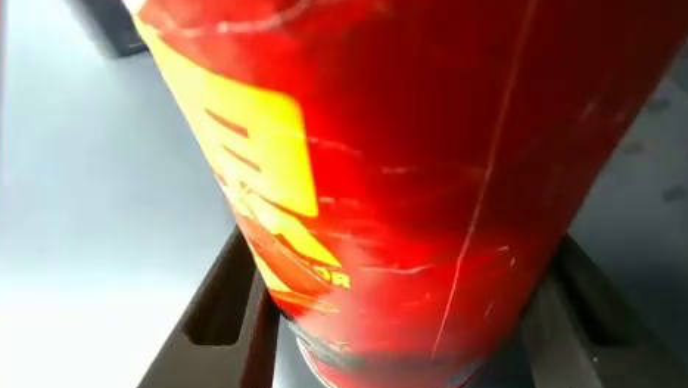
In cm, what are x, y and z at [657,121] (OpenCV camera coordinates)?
(11.9, -2.7, 17.9)

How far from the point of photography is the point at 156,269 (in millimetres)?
238

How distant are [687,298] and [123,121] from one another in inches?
11.69

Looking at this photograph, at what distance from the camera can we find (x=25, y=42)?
13.75 inches

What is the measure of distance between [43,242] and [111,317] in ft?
0.22

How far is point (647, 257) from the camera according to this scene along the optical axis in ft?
0.63

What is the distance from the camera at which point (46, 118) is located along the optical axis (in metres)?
0.31

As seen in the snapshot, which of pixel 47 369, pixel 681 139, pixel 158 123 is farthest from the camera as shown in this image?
pixel 158 123

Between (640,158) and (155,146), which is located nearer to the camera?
(640,158)

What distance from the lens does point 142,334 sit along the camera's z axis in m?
0.22

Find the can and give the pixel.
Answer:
[410,170]

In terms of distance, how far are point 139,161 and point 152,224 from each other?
0.139ft

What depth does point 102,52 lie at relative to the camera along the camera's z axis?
324 millimetres

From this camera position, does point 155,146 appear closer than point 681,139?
No

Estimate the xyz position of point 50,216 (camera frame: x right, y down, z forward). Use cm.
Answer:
(-15.9, 1.2, 26.8)

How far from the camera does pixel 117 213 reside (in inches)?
10.26

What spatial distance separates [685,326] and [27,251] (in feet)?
1.01

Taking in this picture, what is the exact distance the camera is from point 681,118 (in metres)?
0.17
